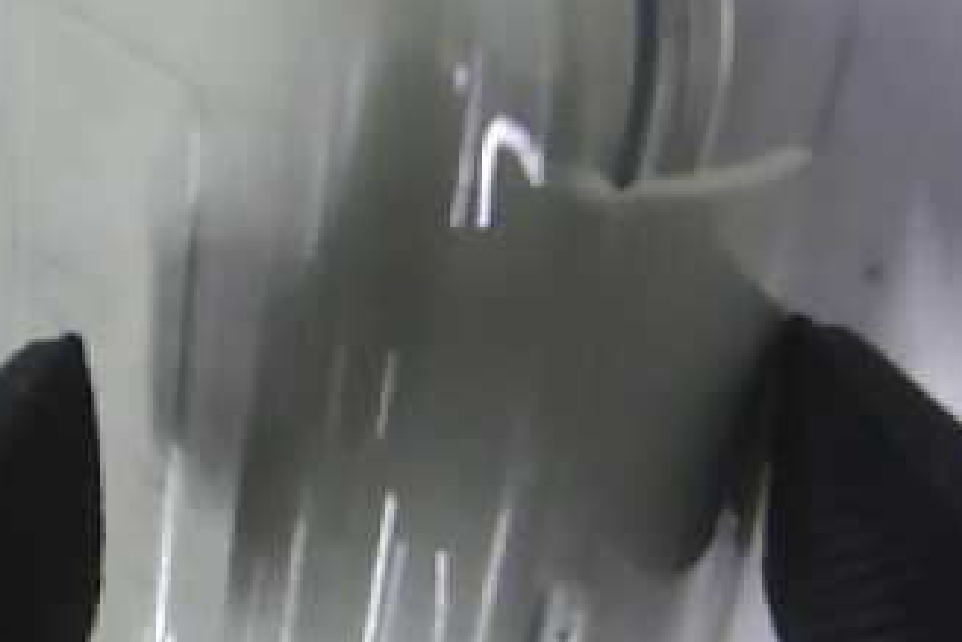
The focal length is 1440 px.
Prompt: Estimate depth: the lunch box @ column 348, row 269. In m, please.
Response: ~0.106 m

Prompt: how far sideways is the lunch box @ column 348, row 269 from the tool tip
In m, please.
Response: left: 0.006 m

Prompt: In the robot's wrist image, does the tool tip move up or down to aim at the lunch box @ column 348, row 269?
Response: up

